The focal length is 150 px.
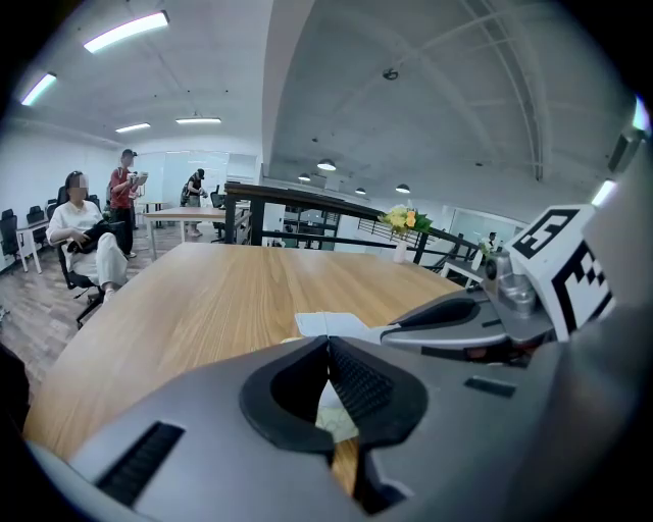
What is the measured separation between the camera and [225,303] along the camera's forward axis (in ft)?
0.854

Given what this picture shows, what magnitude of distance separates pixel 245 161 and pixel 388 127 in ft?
13.580

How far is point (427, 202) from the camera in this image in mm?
5190

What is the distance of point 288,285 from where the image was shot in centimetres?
37.2

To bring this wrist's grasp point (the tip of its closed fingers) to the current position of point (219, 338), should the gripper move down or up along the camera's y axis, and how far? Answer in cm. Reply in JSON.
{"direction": "down", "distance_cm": 6.0}

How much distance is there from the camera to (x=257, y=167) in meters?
4.062

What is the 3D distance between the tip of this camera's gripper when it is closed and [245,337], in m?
0.167

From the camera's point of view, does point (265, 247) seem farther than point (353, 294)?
Yes

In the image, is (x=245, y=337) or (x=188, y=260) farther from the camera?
(x=188, y=260)

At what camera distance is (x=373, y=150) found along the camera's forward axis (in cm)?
417.2

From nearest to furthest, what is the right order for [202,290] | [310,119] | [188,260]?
1. [202,290]
2. [188,260]
3. [310,119]

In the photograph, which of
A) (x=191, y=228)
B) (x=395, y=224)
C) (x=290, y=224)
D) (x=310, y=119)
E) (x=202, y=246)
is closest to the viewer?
(x=202, y=246)

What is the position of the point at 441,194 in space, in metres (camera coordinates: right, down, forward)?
(4.110, -2.387, 4.518)

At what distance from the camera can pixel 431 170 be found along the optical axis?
4.167 metres

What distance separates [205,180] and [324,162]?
3566 mm

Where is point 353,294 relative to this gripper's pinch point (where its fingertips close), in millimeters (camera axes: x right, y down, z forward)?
(64, 34, 284)

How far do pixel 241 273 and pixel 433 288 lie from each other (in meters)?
0.670

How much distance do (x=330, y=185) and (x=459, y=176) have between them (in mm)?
4798

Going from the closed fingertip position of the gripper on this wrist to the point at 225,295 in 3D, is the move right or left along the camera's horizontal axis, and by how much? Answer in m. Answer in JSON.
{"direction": "left", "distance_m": 0.214}

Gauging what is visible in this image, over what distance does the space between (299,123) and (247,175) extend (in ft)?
7.365

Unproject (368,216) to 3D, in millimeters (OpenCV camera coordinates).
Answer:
(263, -273, 912)

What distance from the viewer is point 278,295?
0.326 meters

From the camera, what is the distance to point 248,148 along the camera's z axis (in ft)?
12.031

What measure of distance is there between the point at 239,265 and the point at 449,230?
6.167 m

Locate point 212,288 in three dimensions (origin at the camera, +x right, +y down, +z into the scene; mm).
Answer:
(-248, 60, 292)

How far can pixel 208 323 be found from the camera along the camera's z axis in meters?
0.202
